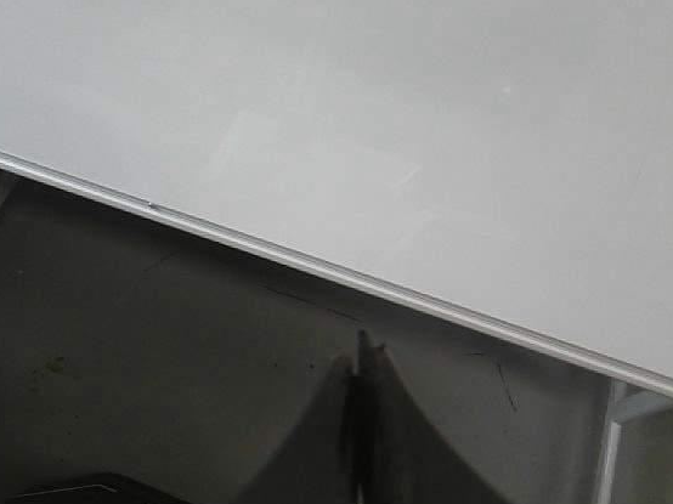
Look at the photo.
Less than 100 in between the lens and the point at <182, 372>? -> yes
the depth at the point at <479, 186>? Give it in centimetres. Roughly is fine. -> approximately 42 cm
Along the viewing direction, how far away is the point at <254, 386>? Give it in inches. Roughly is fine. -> approximately 45 in
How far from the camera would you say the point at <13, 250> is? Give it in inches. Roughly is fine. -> approximately 49 in
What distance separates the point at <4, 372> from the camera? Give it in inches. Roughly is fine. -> approximately 46 in
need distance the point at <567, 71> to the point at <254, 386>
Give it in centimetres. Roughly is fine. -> approximately 92 cm
